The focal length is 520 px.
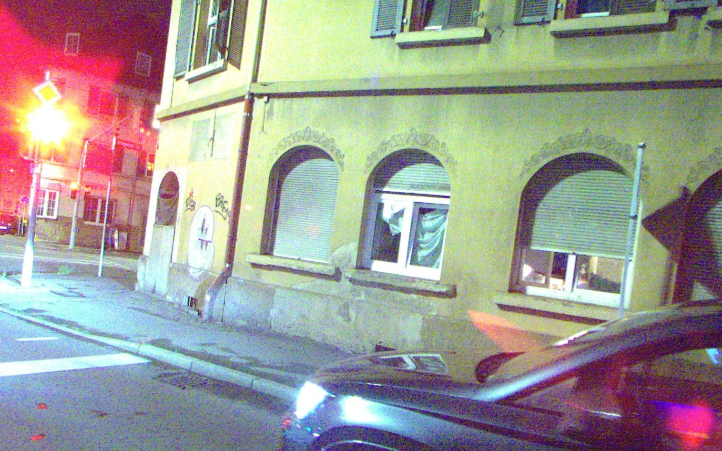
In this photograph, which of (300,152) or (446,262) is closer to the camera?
(446,262)

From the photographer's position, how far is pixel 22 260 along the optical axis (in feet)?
54.9

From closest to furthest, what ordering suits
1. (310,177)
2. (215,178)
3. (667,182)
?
(667,182) < (310,177) < (215,178)

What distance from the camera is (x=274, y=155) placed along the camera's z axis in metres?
8.63

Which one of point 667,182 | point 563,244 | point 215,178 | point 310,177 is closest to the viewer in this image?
point 667,182

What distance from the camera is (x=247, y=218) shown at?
8.74 metres

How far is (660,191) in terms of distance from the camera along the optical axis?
20.6 ft

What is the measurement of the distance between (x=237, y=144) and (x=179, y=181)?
7.83 ft

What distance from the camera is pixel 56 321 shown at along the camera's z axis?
7722mm

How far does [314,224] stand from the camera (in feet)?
27.7

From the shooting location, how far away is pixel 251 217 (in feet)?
28.6

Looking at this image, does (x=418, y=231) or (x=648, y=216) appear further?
(x=418, y=231)

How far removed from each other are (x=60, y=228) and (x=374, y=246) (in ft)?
89.9

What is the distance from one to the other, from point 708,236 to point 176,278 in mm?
8801

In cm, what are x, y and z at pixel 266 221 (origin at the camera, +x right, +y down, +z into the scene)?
(-159, -7, 866)

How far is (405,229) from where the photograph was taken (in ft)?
25.7

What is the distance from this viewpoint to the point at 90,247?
3019 cm

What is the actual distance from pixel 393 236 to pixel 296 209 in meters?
2.08

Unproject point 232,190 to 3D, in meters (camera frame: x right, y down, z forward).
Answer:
(-2.30, -0.60, 9.21)

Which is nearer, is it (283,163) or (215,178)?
(283,163)

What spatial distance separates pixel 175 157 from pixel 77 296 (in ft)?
11.3

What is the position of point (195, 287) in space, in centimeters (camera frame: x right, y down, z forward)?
(-317, 114, 972)

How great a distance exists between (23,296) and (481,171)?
8.71 m
